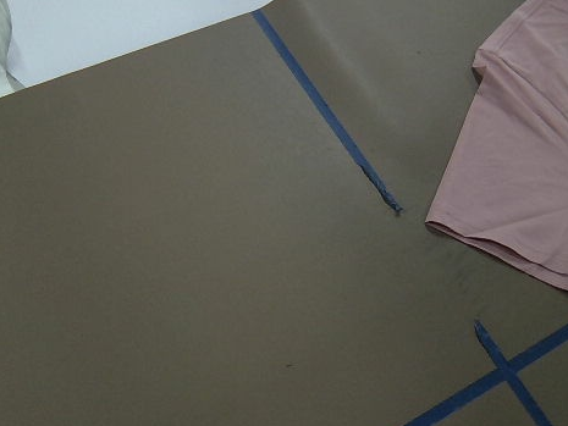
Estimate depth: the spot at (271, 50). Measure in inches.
21.6 in.
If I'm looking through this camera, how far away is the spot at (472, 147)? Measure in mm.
518 mm.
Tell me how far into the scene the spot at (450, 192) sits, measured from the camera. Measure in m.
0.493 m.
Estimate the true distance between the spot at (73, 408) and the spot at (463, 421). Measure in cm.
27.5 cm.
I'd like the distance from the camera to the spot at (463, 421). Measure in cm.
40.8 cm.
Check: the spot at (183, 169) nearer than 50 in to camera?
Yes.
